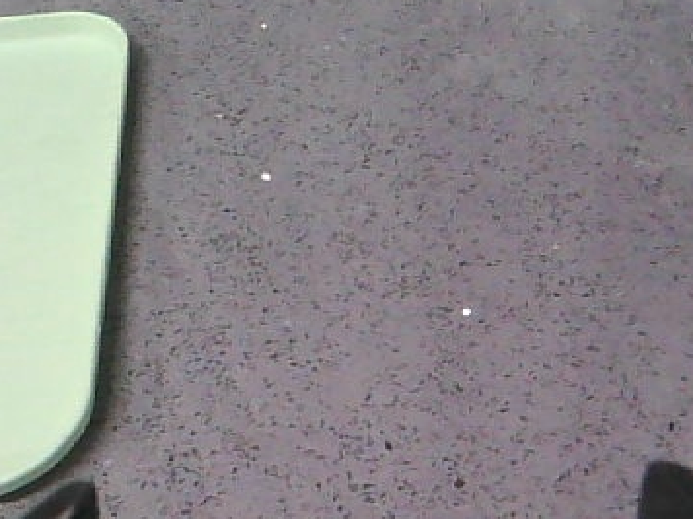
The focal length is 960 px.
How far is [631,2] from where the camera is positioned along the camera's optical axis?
483mm

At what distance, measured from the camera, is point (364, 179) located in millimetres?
410

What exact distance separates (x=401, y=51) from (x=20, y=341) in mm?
226

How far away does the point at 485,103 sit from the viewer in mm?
438

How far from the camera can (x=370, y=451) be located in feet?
1.050

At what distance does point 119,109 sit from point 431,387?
0.650 ft

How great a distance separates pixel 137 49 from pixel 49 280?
6.11 inches

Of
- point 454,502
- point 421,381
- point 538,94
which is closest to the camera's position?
point 454,502

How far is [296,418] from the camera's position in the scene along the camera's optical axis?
331 millimetres

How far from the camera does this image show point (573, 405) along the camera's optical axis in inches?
12.87

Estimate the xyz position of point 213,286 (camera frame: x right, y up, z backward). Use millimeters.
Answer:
(-52, -11, -375)

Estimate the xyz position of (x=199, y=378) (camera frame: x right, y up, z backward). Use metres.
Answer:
(-0.053, -0.043, -0.345)

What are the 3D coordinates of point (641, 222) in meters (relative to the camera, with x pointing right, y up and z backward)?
(0.118, 0.015, -0.382)

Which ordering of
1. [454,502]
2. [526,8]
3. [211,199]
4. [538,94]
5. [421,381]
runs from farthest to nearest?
[526,8]
[538,94]
[211,199]
[421,381]
[454,502]

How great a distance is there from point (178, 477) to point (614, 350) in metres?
0.159

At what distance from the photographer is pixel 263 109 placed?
0.446 meters

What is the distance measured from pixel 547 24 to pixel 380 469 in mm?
260

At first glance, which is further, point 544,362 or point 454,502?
point 544,362

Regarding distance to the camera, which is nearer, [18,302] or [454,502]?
[454,502]

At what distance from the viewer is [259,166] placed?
0.420 meters

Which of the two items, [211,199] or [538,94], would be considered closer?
[211,199]

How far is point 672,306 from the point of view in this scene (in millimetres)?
353

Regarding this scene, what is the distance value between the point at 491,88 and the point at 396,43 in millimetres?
58
